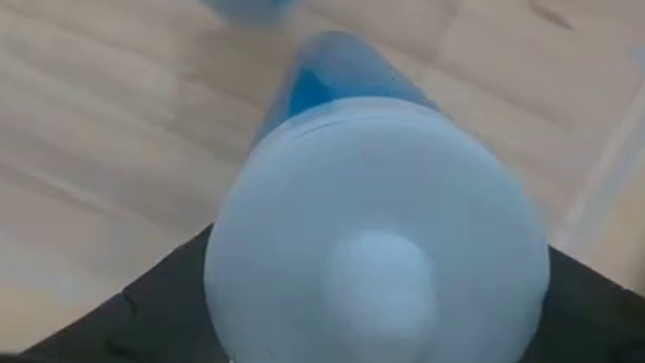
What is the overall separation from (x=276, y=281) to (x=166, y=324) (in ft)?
0.05

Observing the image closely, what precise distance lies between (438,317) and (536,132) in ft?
0.88

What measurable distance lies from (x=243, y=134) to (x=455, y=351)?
23.4 cm

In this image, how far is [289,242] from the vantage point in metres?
0.07

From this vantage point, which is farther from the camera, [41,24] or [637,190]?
[637,190]

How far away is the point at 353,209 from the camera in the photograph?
0.07 meters

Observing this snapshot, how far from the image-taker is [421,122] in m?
0.07

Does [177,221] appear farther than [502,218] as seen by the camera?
Yes

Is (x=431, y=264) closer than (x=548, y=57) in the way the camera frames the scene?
Yes

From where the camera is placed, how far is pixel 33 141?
286 millimetres

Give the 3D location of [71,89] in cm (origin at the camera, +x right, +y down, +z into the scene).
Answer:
(-13.2, -4.8, 28.2)

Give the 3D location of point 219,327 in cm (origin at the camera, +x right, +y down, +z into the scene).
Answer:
(-1.5, 2.2, 8.3)

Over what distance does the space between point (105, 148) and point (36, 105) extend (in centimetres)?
4.1

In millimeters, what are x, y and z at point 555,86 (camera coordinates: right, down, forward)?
(129, -53, 311)

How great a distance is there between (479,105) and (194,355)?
0.26m

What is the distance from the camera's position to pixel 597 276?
0.08m

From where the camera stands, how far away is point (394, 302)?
0.07 meters

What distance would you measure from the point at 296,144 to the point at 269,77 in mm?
230

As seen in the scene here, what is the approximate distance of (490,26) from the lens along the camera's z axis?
0.30 m

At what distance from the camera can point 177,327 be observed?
6.6 cm

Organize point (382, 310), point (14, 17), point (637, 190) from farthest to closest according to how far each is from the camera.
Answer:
point (637, 190) → point (14, 17) → point (382, 310)

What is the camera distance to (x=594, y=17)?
0.30 metres

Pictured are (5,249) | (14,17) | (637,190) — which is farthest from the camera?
(637,190)
